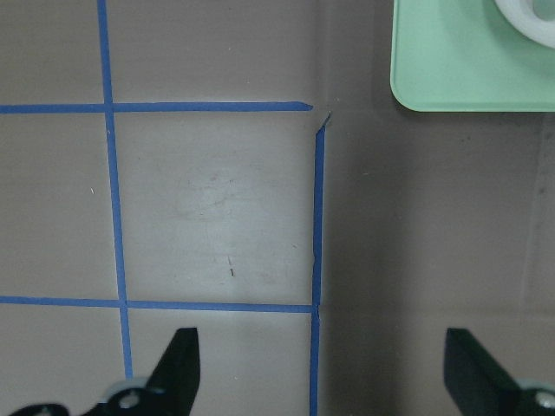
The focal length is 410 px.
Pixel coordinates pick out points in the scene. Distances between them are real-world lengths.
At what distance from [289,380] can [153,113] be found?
0.365 m

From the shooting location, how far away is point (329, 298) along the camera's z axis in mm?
489

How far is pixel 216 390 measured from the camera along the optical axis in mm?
524

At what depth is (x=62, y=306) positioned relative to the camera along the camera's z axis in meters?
0.516

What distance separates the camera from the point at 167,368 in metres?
0.112

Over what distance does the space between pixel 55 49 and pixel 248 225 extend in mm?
294

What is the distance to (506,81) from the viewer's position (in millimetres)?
428

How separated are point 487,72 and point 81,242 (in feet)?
1.655

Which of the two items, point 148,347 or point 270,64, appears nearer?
point 270,64

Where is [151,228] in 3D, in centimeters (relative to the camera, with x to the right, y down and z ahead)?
(-16.0, 2.5, 48.7)

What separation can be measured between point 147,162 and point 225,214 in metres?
0.108

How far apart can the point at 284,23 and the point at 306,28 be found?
2.4 cm

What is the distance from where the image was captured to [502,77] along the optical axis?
42.8 cm

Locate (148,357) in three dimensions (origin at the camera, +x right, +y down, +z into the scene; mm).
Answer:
(-175, 193, 521)

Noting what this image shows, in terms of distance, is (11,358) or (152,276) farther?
(11,358)

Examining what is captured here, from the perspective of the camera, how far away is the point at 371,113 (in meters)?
0.445

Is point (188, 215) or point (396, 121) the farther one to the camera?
point (188, 215)

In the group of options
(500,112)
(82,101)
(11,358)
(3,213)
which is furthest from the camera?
(11,358)

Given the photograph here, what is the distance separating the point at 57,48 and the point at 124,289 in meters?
0.290

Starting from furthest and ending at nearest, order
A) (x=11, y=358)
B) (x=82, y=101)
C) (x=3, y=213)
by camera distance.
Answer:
(x=11, y=358) > (x=3, y=213) > (x=82, y=101)

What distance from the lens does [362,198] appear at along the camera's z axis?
1.520ft

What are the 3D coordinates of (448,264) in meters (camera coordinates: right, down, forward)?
(0.190, 0.066, 0.471)

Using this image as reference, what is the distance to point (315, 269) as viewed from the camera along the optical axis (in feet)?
1.583
